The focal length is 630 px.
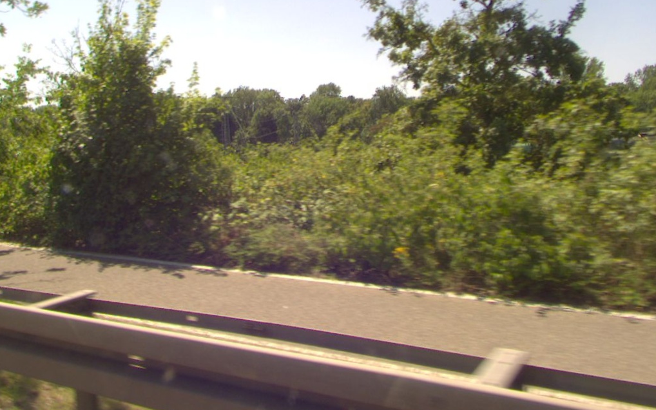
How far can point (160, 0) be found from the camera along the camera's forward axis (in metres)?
7.64

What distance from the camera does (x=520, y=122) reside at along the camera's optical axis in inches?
538

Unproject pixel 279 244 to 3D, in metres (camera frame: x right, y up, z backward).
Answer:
(-0.53, -0.40, -6.83)

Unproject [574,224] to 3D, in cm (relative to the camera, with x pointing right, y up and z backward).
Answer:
(217, -15, -593)

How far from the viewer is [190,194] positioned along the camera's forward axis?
28.6ft

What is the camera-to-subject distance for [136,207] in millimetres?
7815

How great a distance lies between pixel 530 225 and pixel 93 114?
223 inches

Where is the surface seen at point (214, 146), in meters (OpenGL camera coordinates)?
(-1.67, 0.82, -9.11)

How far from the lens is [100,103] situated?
8075 mm

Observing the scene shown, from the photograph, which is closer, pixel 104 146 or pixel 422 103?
pixel 104 146

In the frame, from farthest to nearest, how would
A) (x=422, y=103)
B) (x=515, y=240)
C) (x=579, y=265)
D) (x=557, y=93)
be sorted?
(x=557, y=93) > (x=422, y=103) > (x=579, y=265) > (x=515, y=240)

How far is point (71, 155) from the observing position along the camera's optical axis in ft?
25.9

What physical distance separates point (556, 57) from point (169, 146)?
7071 millimetres

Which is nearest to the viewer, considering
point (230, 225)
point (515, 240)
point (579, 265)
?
point (515, 240)

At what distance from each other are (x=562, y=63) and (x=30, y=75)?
10.2 meters

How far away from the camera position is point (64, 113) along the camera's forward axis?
321 inches

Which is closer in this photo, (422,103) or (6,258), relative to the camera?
(6,258)

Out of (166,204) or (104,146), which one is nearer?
(104,146)

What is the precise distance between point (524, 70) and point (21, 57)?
9.74 m

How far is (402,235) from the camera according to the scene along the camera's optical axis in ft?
21.9

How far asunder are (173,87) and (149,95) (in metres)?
0.51

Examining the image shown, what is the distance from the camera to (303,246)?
22.3 feet

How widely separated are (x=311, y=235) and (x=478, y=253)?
74.9 inches
